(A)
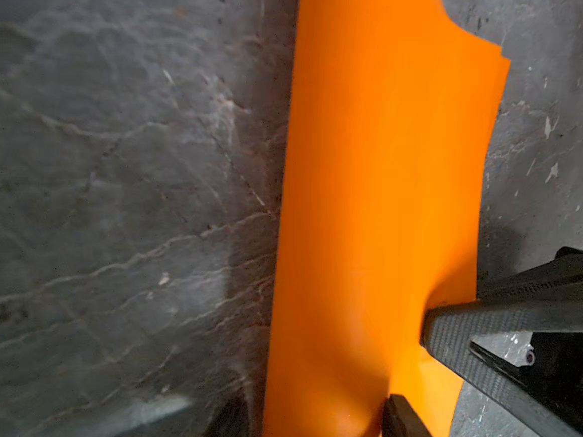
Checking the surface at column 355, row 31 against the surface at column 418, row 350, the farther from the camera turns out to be the surface at column 418, row 350.
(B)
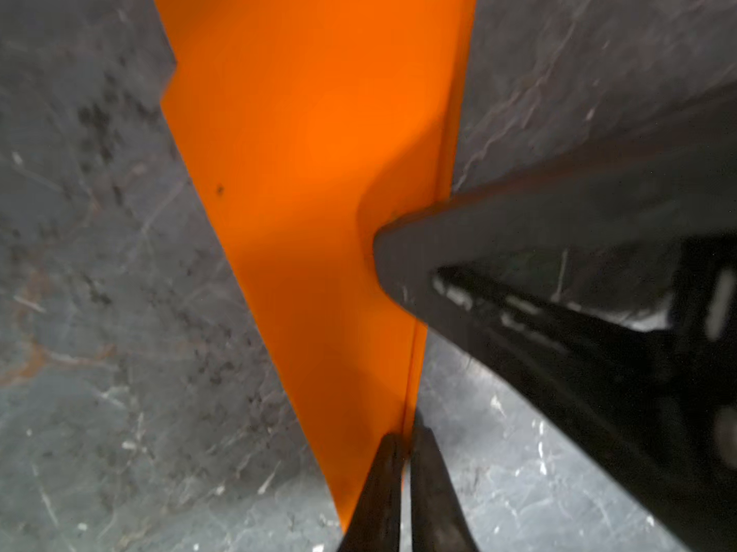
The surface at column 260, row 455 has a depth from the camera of 100 mm.
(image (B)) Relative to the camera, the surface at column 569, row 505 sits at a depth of 104 mm.
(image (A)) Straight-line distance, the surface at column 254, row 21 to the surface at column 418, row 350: 110 mm.
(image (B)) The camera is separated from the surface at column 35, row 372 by 94 mm.
